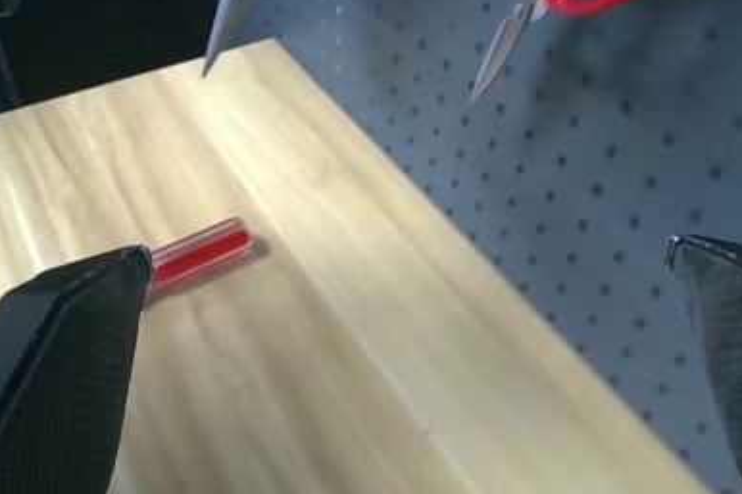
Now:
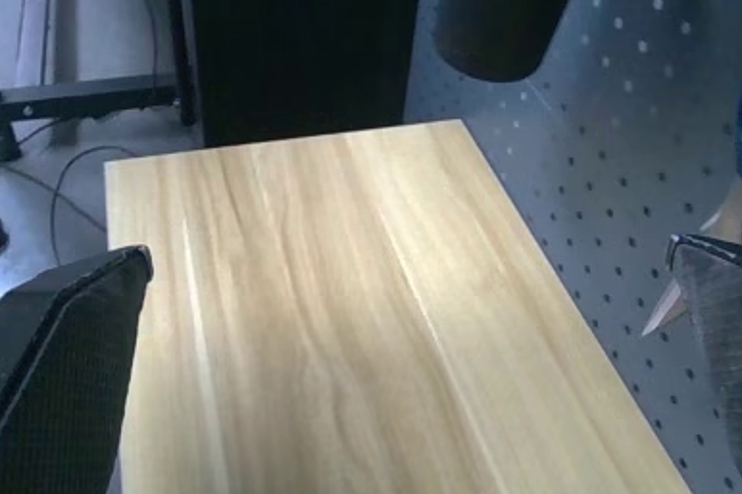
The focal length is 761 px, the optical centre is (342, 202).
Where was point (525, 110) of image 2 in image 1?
[327, 8]
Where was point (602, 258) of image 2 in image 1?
[420, 124]
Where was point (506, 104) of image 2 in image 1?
[310, 8]
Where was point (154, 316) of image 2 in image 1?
out of view
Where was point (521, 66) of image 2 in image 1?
out of view
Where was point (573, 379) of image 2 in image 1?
[416, 241]
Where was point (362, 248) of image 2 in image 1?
[196, 169]
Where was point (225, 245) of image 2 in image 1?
[56, 193]
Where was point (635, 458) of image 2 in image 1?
[481, 294]
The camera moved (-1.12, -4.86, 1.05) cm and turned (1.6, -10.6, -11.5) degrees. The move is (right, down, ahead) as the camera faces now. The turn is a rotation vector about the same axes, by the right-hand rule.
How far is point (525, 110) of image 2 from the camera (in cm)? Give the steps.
In image 1: (327, 8)
Lens distortion: small
Without the rotation = (327, 8) rotated by (-1.6, 10.6, 11.5) degrees = (505, 42)
Shift in y = 42 - 110 = -68 px
Pixels from centre = 42 - 202 = -160 px
Depth = (focal length · move down - pixels from centre · move ahead) / shift = (761 · (-4.86) - (-160) · 1.05) / (-68) = (-3698.46 - (-168)) / (-68) = -3530.46 / (-68) = 51.9 cm
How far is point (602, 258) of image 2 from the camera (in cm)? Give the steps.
In image 1: (420, 124)
Lens distortion: small
Without the rotation = (420, 124) rotated by (-1.6, 10.6, 11.5) degrees = (578, 175)
Shift in y = 175 - 258 = -83 px
Pixels from centre = 175 - 202 = -27 px
Depth = (focal length · move down - pixels from centre · move ahead) / shift = (761 · (-4.86) - (-27) · 1.05) / (-83) = (-3698.46 - (-28.35)) / (-83) = -3670.11 / (-83) = 44.2 cm
